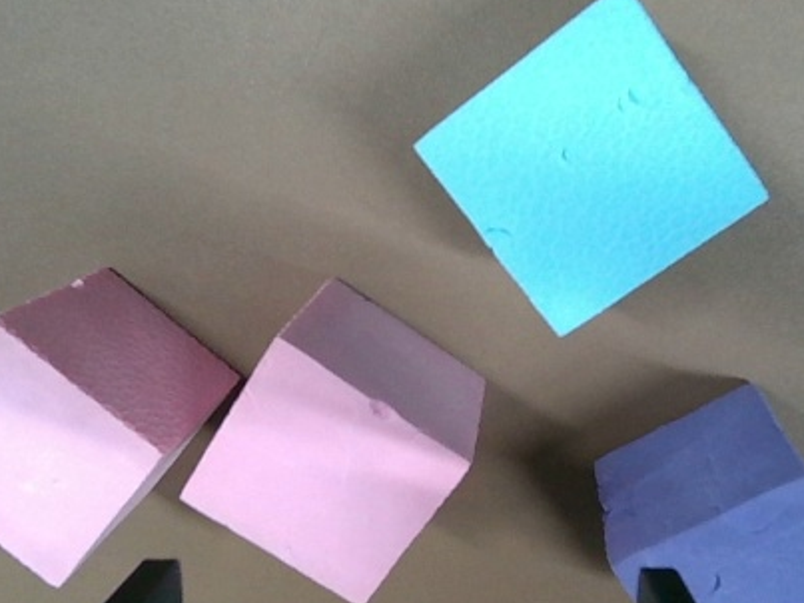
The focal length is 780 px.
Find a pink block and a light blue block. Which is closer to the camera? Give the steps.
Pink block: at (334, 466), depth ≈ 21.0 cm
Light blue block: at (593, 156), depth ≈ 17.8 cm
Comparison: 17.8 < 21.0
Closer to the camera: light blue block
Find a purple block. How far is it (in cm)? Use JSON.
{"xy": [743, 526], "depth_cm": 20.9}
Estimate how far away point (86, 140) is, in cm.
24.9
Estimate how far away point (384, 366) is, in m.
0.224
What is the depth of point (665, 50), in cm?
16.9
